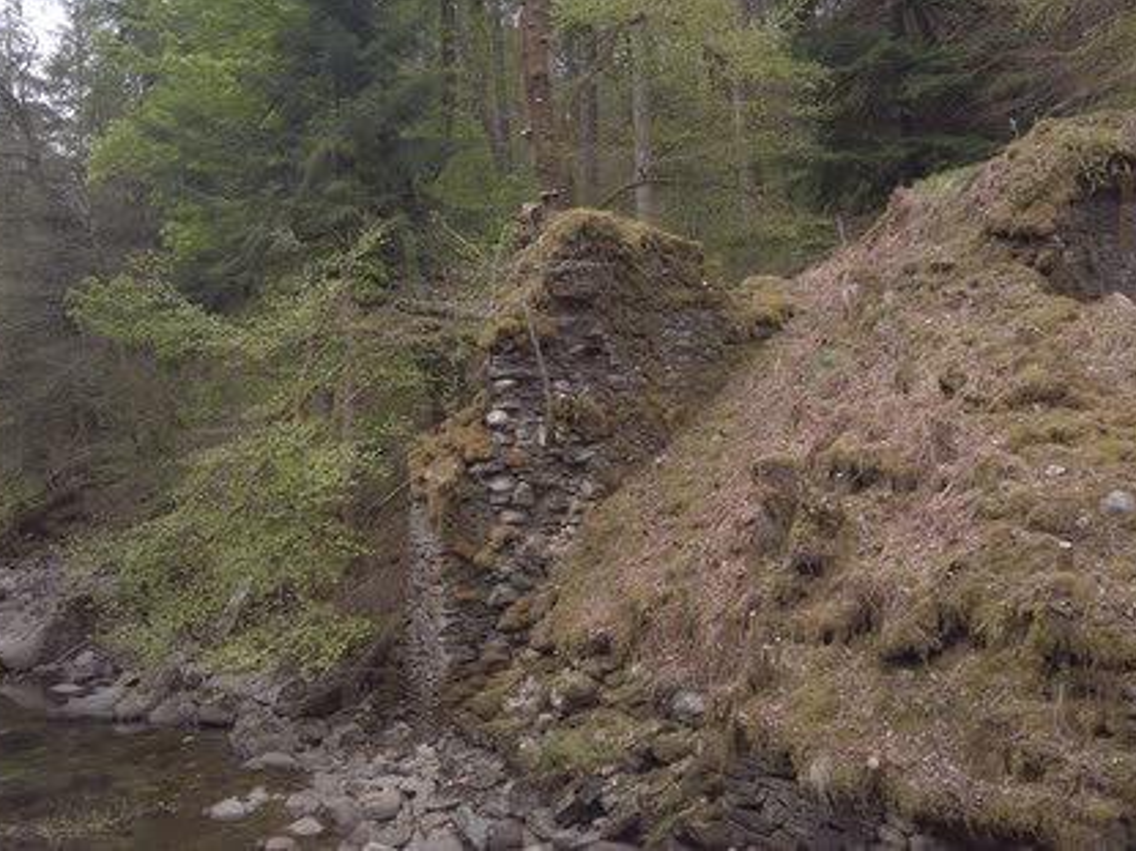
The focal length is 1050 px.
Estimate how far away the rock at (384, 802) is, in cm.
784.0
